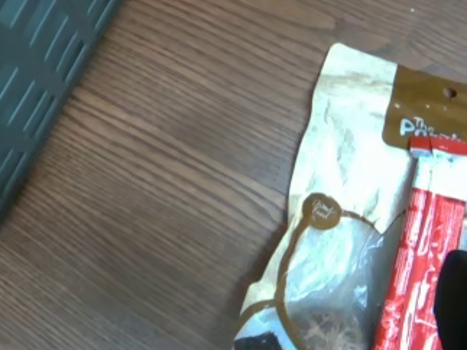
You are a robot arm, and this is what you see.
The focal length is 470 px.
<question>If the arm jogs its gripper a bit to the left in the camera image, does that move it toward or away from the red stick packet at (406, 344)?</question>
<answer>Away from.</answer>
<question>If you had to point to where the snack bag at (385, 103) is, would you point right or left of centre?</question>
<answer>Right.</answer>
